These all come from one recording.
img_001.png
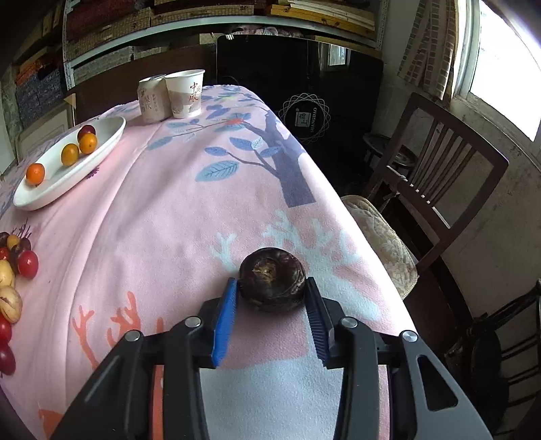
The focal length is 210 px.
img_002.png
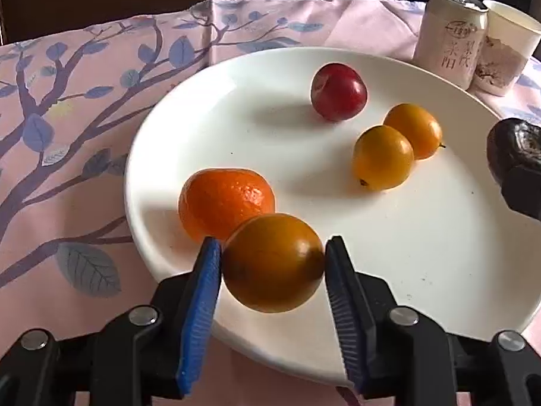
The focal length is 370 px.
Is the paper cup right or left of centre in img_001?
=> left
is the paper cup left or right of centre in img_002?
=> right
